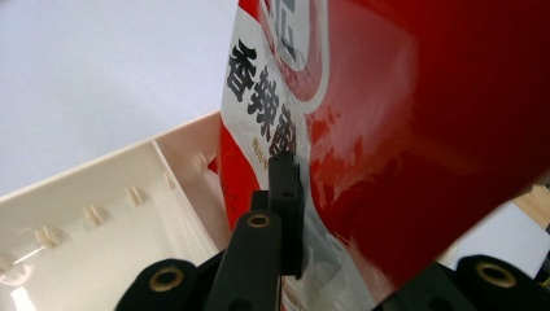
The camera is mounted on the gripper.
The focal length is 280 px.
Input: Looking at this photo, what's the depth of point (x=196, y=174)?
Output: 20.9 cm
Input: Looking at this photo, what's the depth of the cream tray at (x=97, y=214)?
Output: 17.6 cm
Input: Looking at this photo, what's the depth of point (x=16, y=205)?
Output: 13.9 cm
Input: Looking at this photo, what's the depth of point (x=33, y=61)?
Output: 24.4 cm
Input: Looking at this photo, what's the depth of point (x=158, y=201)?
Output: 19.5 cm
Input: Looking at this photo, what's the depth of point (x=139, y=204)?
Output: 19.1 cm
